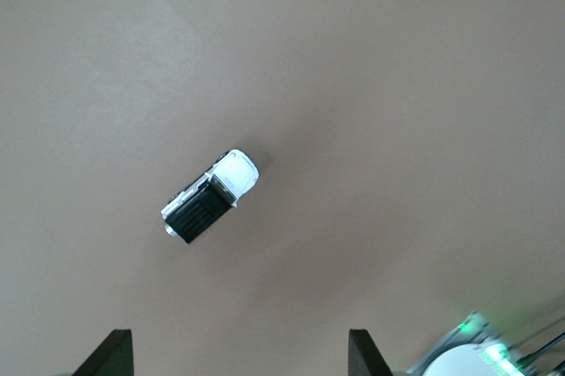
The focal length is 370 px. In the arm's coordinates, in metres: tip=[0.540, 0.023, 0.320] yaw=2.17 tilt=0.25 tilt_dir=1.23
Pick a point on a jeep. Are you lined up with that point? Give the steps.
Jeep: at (210, 197)
Going straight down, the gripper lands at: (218, 183)
Error right in the image ≈ -0.010 m
Error up in the image ≈ -0.015 m
Image right, in the arm's axes = (cos(yaw), sin(yaw)) = (cos(2.17), sin(2.17)) = (-0.564, 0.826)
Image up, in the arm's axes = (-sin(yaw), cos(yaw)) = (-0.826, -0.564)
Move = error right × image right + error up × image up = -0.010 × (-0.564, 0.826) + (-0.015) × (-0.826, -0.564) = (0.018, 0.000) m
New position = tip + move = (0.540, 0.023) + (0.018, 0.000) = (0.558, 0.023) m
Length of the move = √(0.018² + 0.000²) = 0.018 m
Lined up (within 0.02 m)? 0.018 < 0.02, so yes
